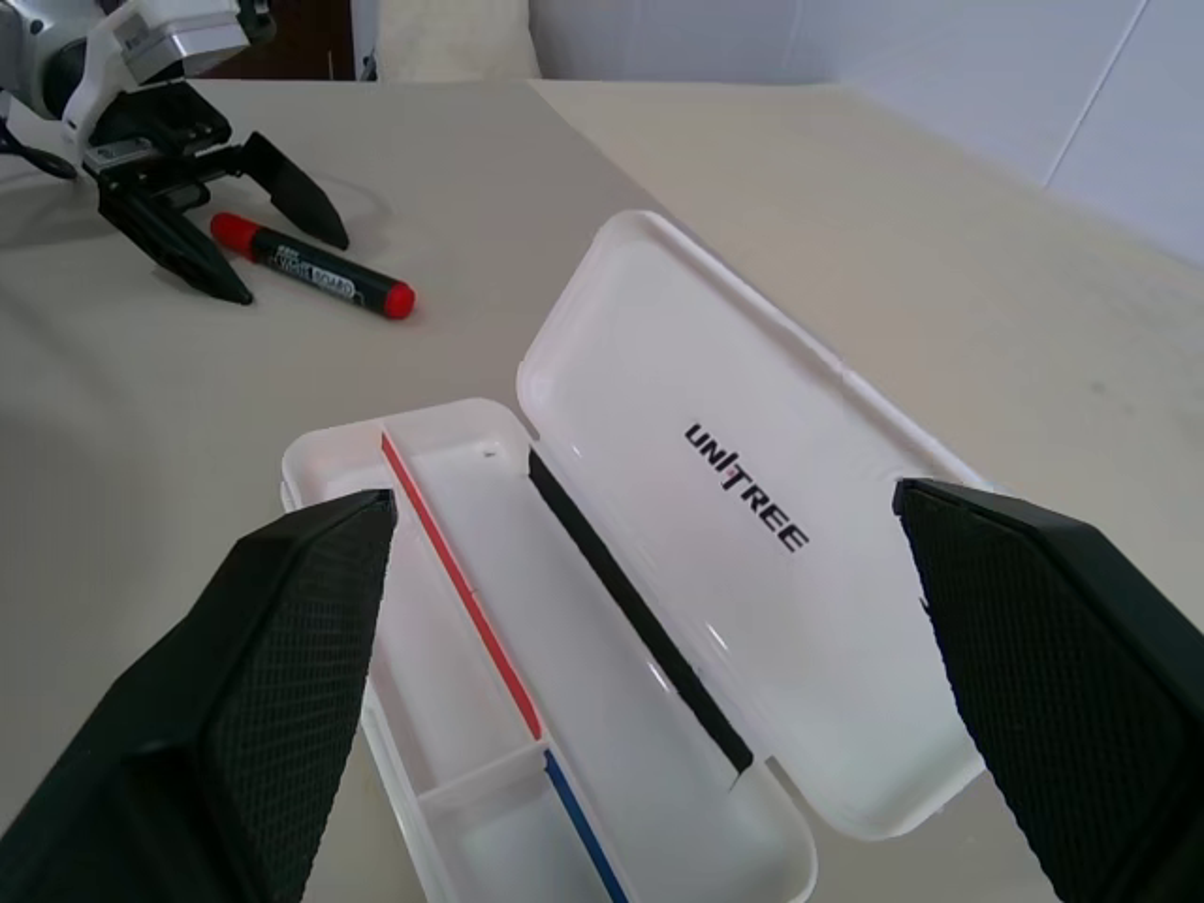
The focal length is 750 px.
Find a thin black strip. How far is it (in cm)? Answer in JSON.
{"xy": [670, 659], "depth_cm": 24.1}
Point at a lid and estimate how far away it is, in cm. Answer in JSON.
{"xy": [734, 461], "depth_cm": 24.0}
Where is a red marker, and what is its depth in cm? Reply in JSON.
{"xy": [286, 254], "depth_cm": 37.7}
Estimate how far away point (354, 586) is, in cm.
8.6
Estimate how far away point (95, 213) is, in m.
0.406
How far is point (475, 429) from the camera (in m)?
0.303
